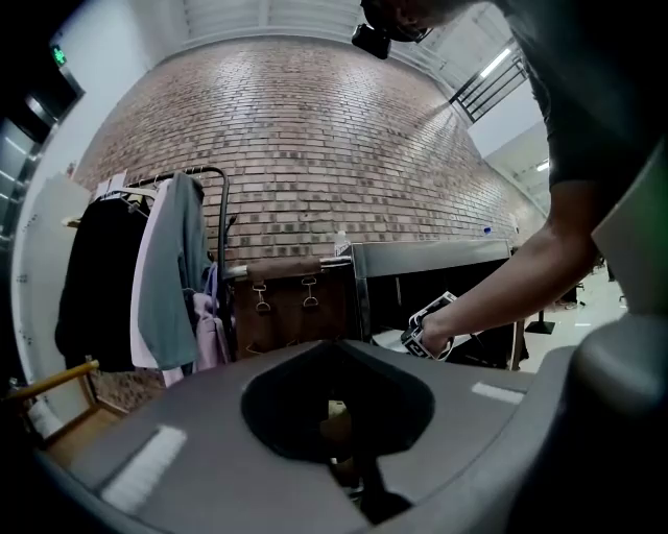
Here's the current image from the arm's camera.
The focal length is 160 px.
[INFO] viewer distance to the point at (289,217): 78.0 cm
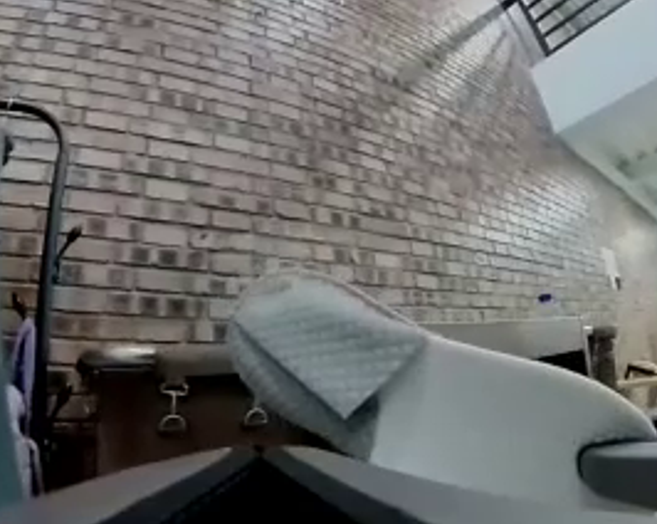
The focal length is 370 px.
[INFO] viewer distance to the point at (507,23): 296.9 cm
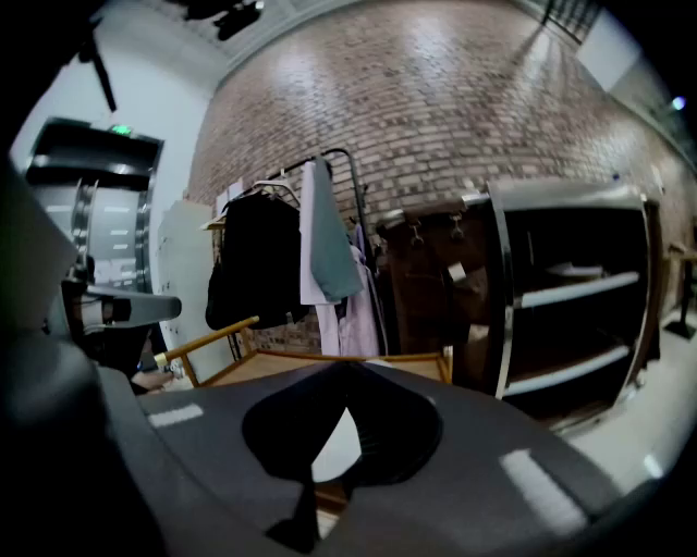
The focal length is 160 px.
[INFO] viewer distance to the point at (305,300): 49.1 cm
